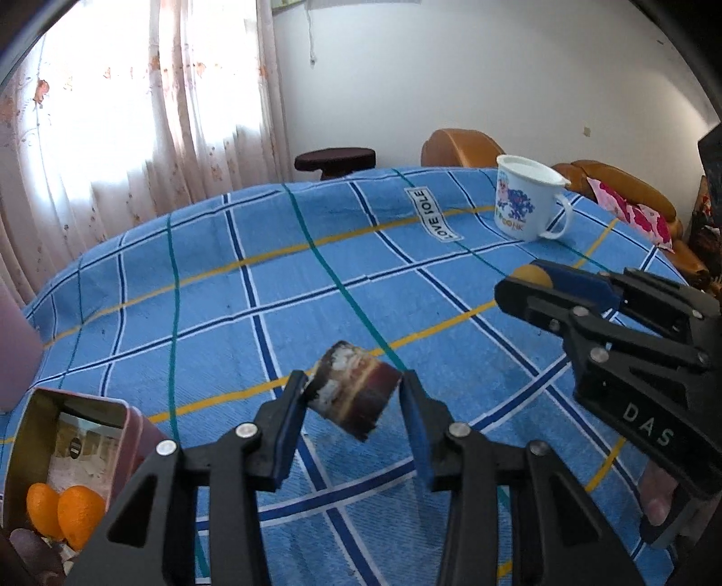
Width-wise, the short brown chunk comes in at 30 millimetres.
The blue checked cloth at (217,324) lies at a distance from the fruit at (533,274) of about 226 millimetres.
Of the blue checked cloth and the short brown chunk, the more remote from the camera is the blue checked cloth.
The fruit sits 116 millimetres from the camera.
